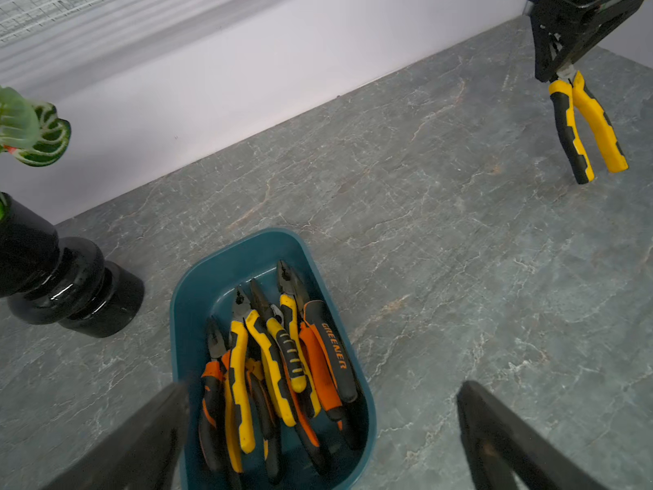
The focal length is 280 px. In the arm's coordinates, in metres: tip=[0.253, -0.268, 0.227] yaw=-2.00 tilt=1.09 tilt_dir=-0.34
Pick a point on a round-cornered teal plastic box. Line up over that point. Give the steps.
Round-cornered teal plastic box: pixel (193, 297)
Spot straight below the gripper: (356, 429)
Offset right in the image ≈ -0.183 m
Offset up in the image ≈ 0.128 m
Image right, in the arm's axes = (cos(yaw), sin(yaw)) = (cos(-2.00), sin(-2.00)) = (-0.416, -0.909)
Image up, in the arm's axes = (-sin(yaw), cos(yaw)) = (0.909, -0.416)
Move = offset right × image right + offset up × image up = -0.183 × (-0.416, -0.909) + 0.128 × (0.909, -0.416) = (0.192, 0.113) m
Target = tip + move = (0.253, -0.268) + (0.192, 0.113) = (0.445, -0.155) m
Length of the move = √(0.192² + 0.113²) = 0.223 m
Lined up before moving (within 0.02 m)? 0.223 ≥ 0.02, so no
